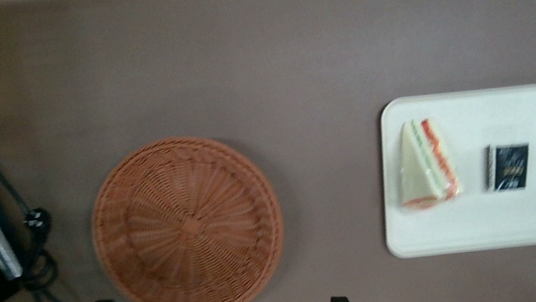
Q1. Spin the picture a full turn in its own plane. Which side of the small black packet at pixel [508, 168] is the sandwich on then, right or left?
A1. Left

Q2. After mirroring the image left-to-right, would the sandwich sit to the left or right of the small black packet at pixel [508, 168]?
A2. Right

Q3. Suppose the image is mirrored so that its top and bottom trade places. Is the cream tray at pixel [494, 227] then on the left or right side?
A3. Right

